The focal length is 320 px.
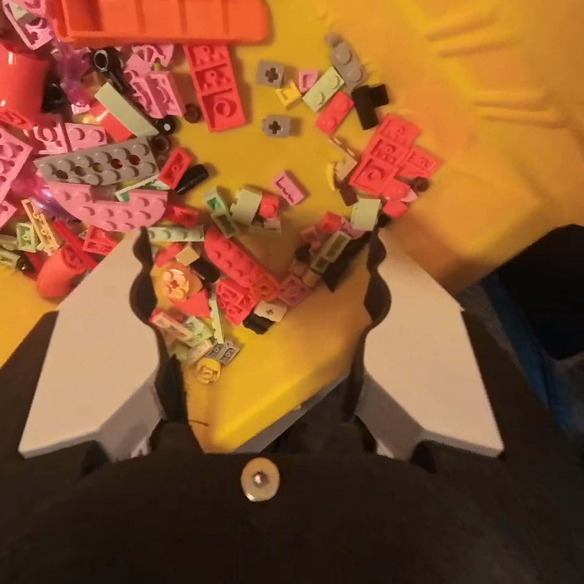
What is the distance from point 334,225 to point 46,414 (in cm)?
13.4

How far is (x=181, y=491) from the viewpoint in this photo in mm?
50

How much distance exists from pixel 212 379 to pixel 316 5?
0.648 ft

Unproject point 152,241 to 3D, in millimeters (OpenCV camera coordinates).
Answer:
(-73, -27, 158)

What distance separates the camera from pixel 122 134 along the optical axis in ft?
0.399

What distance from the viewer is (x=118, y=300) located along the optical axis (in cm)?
8.6

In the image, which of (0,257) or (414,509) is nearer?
(414,509)

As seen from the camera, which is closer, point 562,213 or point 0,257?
point 562,213

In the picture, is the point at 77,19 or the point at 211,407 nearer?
the point at 77,19

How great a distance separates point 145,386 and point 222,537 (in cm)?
3.2

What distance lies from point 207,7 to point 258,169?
0.200 ft

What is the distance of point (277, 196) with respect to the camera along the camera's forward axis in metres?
0.150

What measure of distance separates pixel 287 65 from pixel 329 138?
33 millimetres

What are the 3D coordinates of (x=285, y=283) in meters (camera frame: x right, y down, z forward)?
(-0.006, -0.006, 0.177)

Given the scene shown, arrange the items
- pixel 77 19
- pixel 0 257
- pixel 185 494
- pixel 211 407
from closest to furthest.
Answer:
1. pixel 185 494
2. pixel 77 19
3. pixel 0 257
4. pixel 211 407

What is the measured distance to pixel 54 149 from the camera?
0.404ft

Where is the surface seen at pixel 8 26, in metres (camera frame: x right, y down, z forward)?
(-0.103, -0.096, 0.098)

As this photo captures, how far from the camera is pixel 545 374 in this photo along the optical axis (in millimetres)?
1339

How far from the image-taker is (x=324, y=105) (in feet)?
0.428

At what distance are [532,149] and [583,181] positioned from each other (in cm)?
1.4

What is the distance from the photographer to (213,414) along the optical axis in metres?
0.193

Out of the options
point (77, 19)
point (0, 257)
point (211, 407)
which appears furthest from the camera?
point (211, 407)

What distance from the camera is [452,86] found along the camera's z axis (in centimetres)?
9.3
